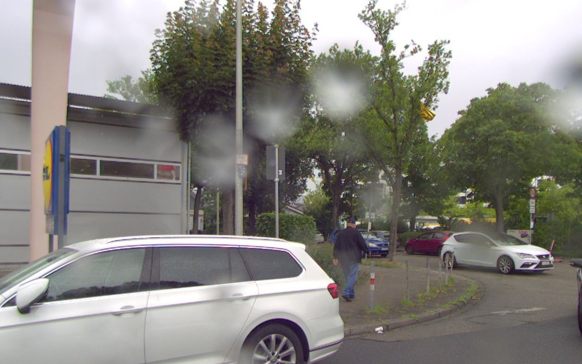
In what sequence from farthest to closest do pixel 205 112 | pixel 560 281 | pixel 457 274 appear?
pixel 457 274 > pixel 560 281 > pixel 205 112

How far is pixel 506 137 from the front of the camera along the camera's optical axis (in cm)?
2238

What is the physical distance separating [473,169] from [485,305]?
15939 mm

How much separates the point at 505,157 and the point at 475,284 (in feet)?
42.2

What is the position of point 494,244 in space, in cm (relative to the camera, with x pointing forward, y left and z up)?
(1736, -728, -218)

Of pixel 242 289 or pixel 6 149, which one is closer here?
pixel 242 289

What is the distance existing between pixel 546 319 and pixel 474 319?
1155mm

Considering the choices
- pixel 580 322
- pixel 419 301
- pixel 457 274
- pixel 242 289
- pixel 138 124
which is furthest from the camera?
pixel 138 124

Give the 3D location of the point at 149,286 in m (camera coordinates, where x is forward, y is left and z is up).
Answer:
(3.84, 1.18, -0.84)

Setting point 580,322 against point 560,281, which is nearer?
point 580,322

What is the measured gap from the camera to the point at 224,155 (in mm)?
10705

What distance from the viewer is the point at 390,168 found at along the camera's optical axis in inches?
773

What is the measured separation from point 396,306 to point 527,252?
1045 centimetres

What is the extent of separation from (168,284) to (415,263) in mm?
16359

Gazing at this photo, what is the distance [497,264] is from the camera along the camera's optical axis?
17.3 metres

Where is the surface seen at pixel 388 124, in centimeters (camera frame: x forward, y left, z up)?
(1883, -373, 208)

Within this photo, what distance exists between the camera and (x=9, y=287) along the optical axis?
3310 mm

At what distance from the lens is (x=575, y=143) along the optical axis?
2524 centimetres

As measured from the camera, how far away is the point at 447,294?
10202 millimetres

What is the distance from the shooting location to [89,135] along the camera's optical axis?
584 inches

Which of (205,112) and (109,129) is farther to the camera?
(109,129)

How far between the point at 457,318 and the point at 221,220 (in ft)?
18.4

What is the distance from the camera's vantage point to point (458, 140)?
24074 mm
